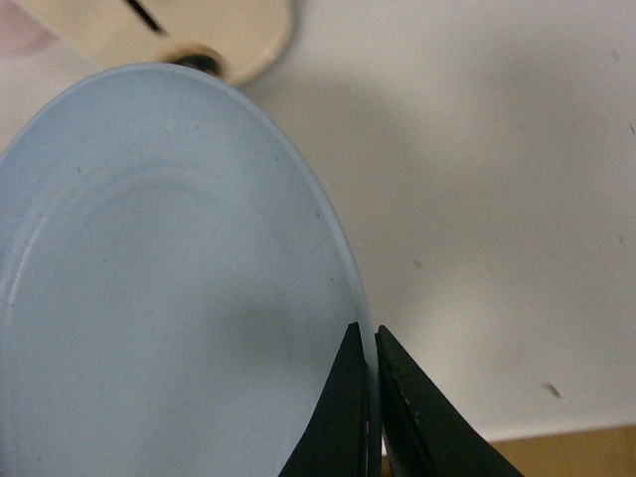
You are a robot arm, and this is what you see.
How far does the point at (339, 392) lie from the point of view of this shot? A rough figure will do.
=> 8 centimeters.
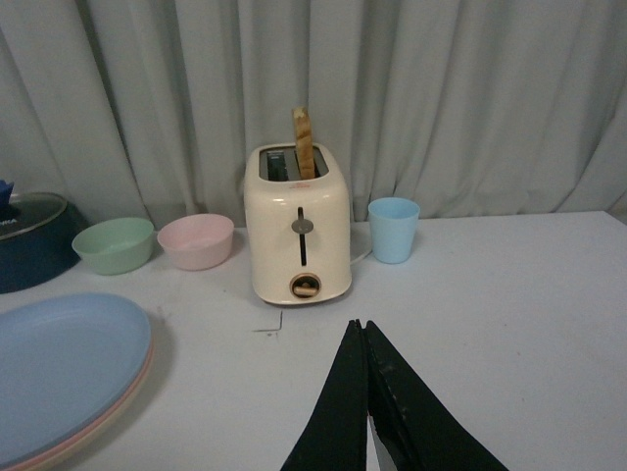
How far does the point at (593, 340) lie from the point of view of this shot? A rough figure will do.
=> 45 centimeters.
